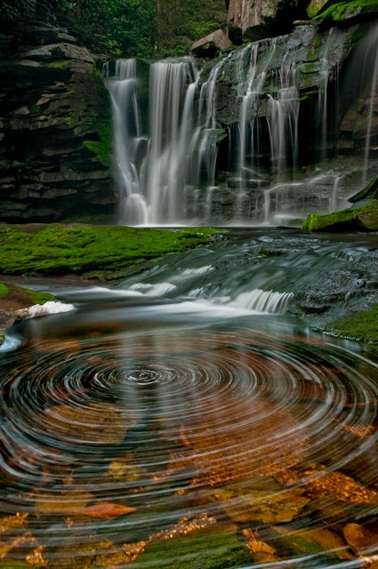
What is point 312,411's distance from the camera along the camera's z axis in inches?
105

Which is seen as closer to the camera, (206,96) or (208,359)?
(208,359)

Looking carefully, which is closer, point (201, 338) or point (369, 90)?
point (201, 338)

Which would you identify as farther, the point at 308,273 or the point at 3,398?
the point at 308,273

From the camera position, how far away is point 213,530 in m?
1.62

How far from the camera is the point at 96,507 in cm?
177

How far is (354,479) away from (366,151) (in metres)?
20.8

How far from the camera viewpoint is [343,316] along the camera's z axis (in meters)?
5.26

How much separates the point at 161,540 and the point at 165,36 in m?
36.3

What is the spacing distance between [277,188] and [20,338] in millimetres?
16619

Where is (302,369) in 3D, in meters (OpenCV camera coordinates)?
(0.93, 0.70, 3.57)

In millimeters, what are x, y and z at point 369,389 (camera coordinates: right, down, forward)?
(1266, 739, 3053)

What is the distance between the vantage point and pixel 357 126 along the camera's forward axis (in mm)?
20156

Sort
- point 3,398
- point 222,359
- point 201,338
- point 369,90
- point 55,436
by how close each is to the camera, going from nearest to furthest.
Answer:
point 55,436 < point 3,398 < point 222,359 < point 201,338 < point 369,90

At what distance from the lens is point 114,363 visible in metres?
3.83

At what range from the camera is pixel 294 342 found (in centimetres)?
448

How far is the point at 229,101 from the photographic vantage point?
2081 centimetres

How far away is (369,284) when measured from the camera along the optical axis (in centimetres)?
576

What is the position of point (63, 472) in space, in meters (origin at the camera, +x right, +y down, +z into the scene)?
(-0.59, 0.88, 2.04)

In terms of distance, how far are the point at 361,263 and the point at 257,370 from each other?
13.9ft

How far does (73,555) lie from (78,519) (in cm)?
19

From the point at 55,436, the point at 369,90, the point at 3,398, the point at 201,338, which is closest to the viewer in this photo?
the point at 55,436

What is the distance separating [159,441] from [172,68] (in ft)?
76.2
